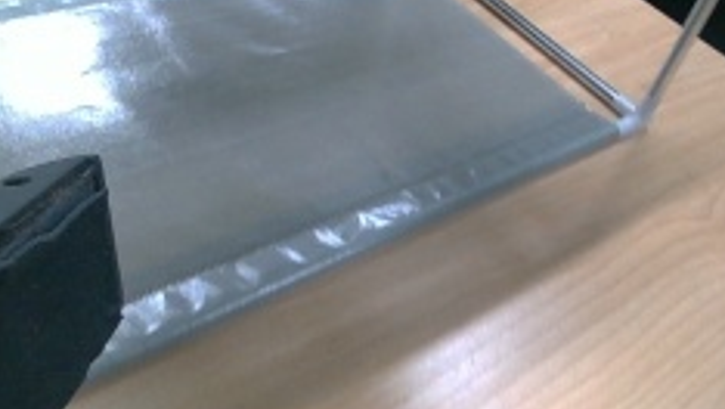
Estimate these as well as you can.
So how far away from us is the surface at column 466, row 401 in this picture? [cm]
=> I'd say 29.5 centimetres.
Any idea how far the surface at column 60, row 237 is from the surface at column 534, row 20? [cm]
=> They're about 50.0 centimetres apart.
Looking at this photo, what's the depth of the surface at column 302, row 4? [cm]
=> That's 47.7 centimetres.
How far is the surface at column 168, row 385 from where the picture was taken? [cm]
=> About 27.9 centimetres from the camera.
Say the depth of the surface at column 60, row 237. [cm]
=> Approximately 7.6 centimetres.
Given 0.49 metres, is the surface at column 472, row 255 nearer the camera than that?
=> Yes.
